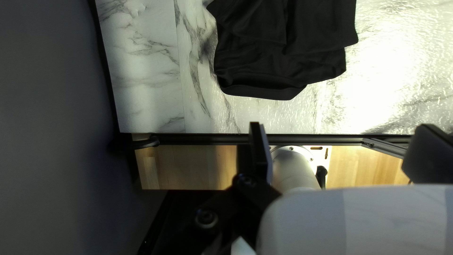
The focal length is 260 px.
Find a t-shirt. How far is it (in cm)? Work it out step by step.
Position in the image: (285, 37)
Edge pixels: (216, 50), (344, 50)
Span in the image = 344 − 216 = 128 px
Physical span ≈ 24.7 cm
Depth = focal length × physical span ÷ span in the image = 260 × 24.7 ÷ 128 = 50.2 cm
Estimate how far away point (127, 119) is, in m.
0.595
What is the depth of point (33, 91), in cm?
38.9
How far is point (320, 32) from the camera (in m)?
0.476
